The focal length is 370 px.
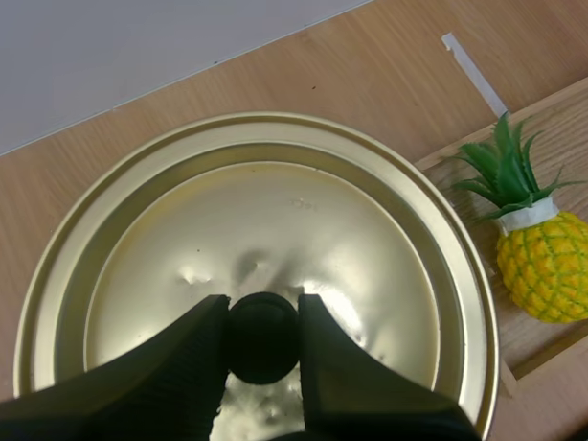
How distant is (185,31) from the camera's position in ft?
0.91

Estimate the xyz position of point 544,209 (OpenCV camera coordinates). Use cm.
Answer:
(14.8, -0.7, 21.5)

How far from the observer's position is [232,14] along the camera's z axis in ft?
0.92

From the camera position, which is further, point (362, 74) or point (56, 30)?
point (362, 74)

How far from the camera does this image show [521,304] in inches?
9.03

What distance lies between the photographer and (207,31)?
281 mm

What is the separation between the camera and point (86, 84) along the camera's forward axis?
275mm

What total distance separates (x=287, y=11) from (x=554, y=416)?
1.154 ft

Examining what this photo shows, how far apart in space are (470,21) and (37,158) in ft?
1.22

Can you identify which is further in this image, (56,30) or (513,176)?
(56,30)

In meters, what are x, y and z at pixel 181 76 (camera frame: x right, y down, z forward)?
(-0.089, -0.114, 0.294)

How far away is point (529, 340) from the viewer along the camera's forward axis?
24.8 centimetres

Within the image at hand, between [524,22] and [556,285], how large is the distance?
24.8 cm

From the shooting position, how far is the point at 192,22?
275 millimetres

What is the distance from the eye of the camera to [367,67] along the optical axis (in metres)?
0.30

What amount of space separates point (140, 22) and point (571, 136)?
0.34 meters

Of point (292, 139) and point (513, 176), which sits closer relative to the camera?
point (292, 139)
